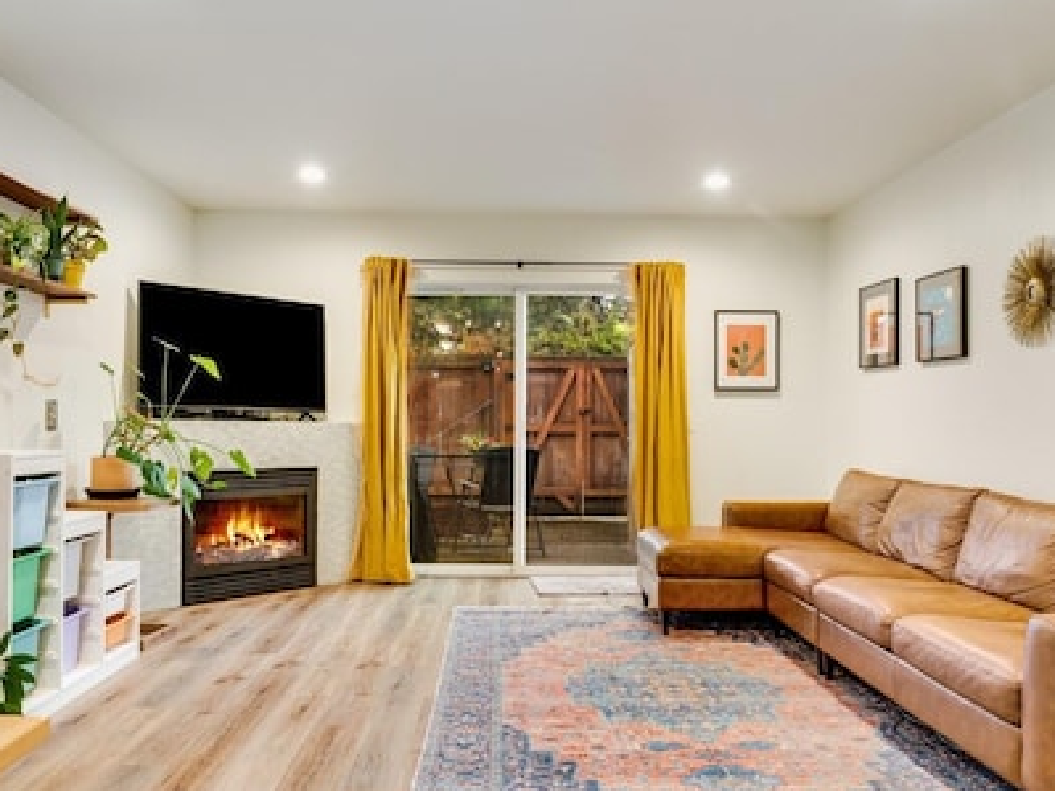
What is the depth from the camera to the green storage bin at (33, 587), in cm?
300.9
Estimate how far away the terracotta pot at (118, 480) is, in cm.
376.6
